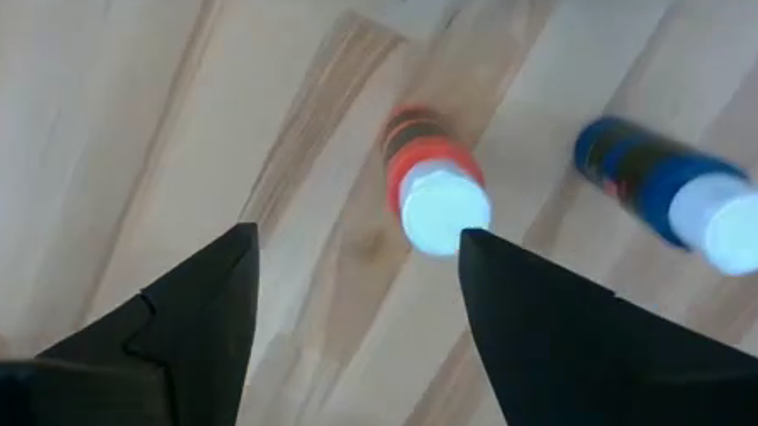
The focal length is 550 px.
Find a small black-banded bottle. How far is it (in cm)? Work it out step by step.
Pixel: (684, 189)
Edges: (663, 236), (708, 155)
Size in pixels = √((708 − 663)² + (236 − 155)²) = 93 px
True size ≈ 3.3 cm
Depth = focal length × true size ÷ size in pixels = 550 × 3.3 ÷ 93 = 19.5 cm
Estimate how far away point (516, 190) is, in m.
0.267
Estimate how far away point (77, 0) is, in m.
0.261
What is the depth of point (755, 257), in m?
0.164
